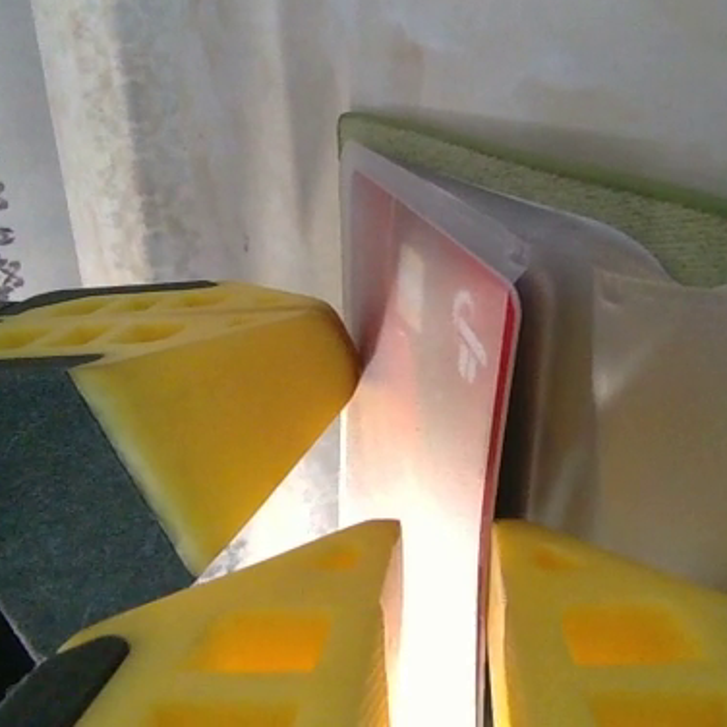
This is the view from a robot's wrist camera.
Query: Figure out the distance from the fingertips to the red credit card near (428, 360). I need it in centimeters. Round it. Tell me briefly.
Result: Measured at the fingertips, my distance to the red credit card near (428, 360) is 4 cm.
